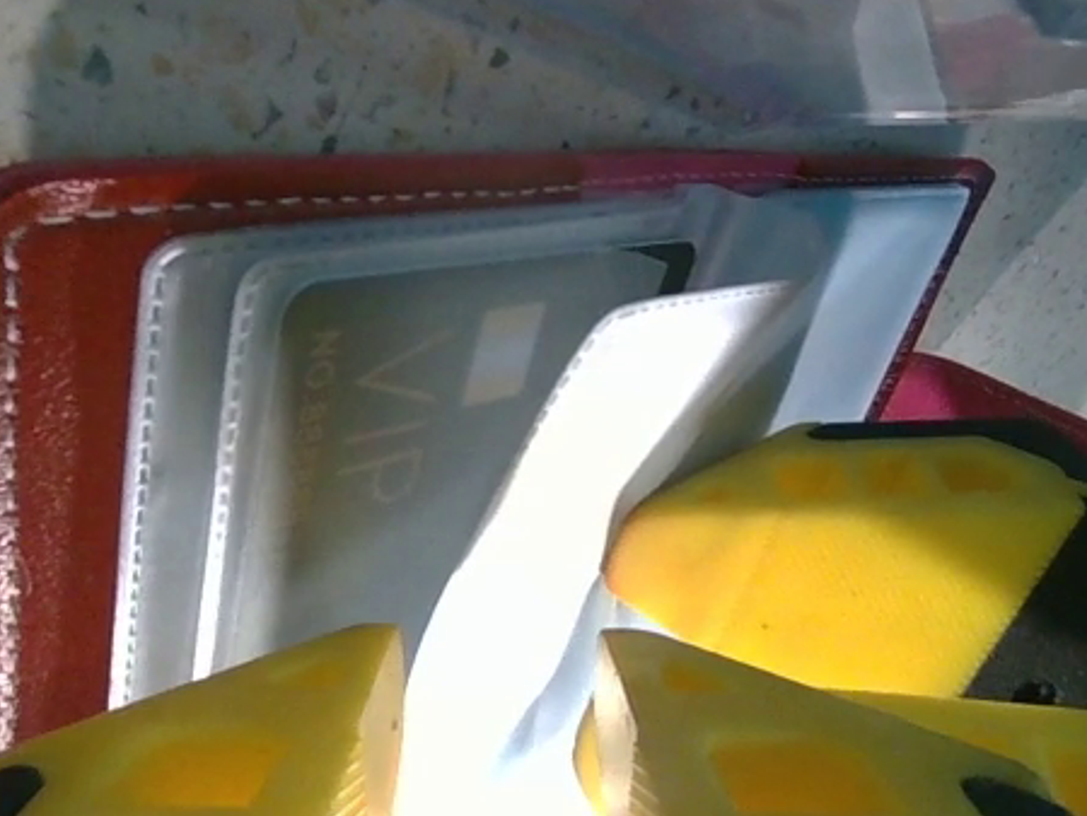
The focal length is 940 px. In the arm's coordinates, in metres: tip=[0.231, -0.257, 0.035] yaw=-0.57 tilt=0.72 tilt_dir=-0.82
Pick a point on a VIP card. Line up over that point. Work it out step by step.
VIP card: pixel (440, 392)
Going straight down, the gripper lands at: (400, 574)
Gap right in the picture ≈ 0.007 m
Gap up in the picture ≈ 0.023 m
Picture right, in the arm's axes = (cos(yaw), sin(yaw)) = (cos(-0.57), sin(-0.57)) = (0.842, -0.540)
Picture up, in the arm's axes = (-sin(yaw), cos(yaw)) = (0.540, 0.842)
Move = gap right · picture right + gap up · picture up = 0.007 · (0.842, -0.540) + 0.023 · (0.540, 0.842) = (0.018, 0.016) m
New position = tip + move = (0.231, -0.257) + (0.018, 0.016) = (0.249, -0.241) m
Length of the move = √(0.018² + 0.016²) = 0.024 m
Lined up to begin with (within 0.02 m)? 0.024 ≥ 0.02, so no
